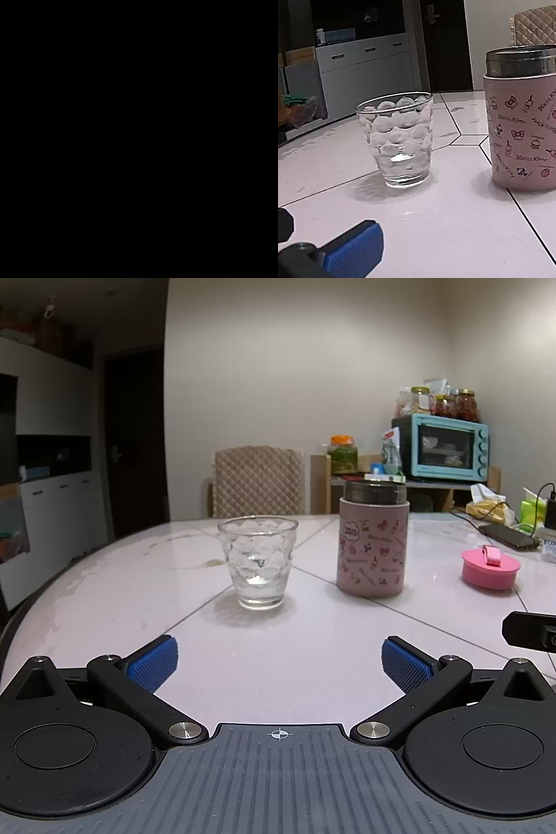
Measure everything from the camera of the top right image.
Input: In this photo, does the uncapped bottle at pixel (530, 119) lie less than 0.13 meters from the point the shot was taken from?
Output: No.
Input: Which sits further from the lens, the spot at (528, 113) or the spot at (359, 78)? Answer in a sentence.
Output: That's the spot at (359, 78).
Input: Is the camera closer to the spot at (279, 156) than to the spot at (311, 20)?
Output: Yes.
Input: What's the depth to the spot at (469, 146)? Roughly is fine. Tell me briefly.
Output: 0.5 meters, roughly.
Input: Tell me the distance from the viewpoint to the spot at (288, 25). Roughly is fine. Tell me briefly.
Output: 2.6 meters or so.
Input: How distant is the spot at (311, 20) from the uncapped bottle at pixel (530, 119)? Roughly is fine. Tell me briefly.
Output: 2.5 meters
